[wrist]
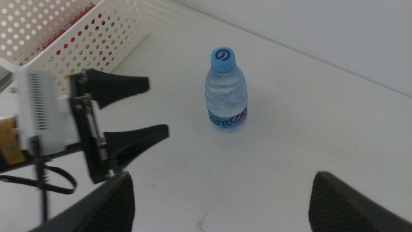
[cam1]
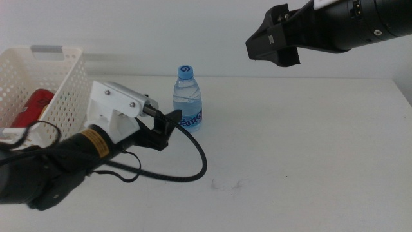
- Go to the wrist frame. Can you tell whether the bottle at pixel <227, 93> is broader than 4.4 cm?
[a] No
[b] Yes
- b
